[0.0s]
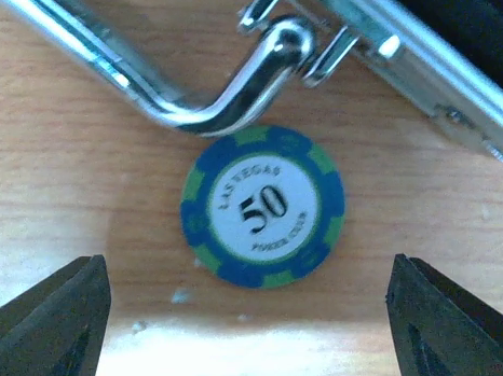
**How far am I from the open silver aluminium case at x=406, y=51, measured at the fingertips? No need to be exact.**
roughly 0.06 metres

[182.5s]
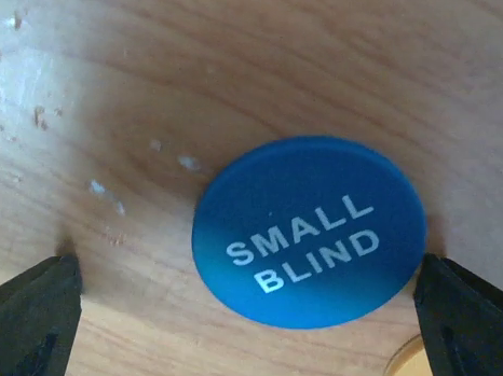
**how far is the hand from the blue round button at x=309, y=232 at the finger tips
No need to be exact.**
roughly 0.02 metres

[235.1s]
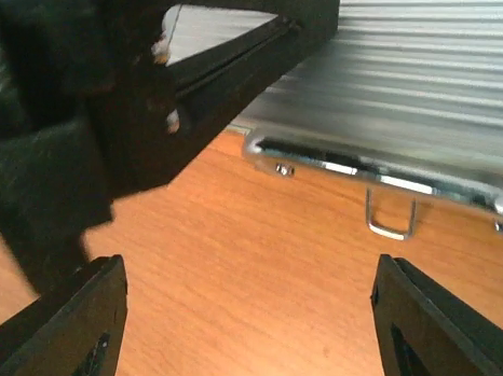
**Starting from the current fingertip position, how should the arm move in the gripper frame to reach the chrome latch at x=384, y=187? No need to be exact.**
right 0.04 metres / up 0.00 metres / forward 0.04 metres

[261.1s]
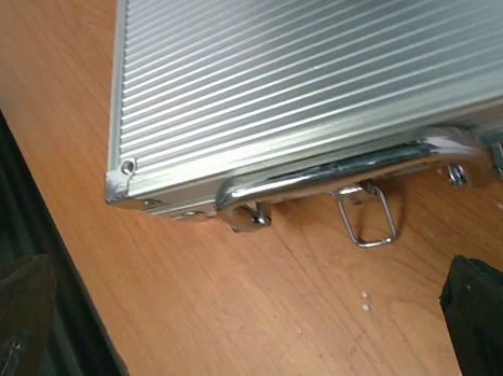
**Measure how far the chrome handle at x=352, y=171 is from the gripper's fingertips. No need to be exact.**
roughly 0.07 metres

